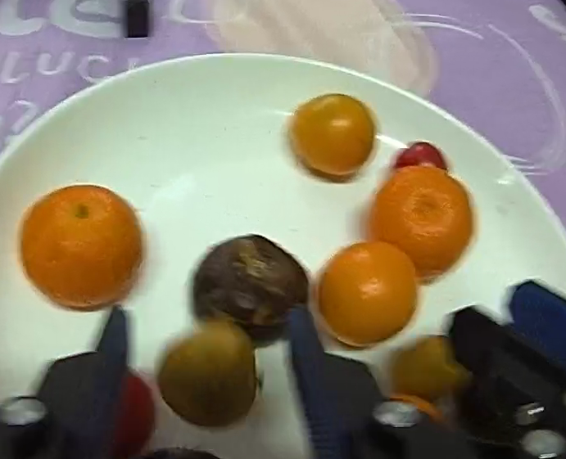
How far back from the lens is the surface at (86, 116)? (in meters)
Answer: 0.195 m
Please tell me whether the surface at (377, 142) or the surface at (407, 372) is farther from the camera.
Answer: The surface at (377, 142)
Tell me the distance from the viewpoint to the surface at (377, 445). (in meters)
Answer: 0.080 m
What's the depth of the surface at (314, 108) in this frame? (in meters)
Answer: 0.220 m
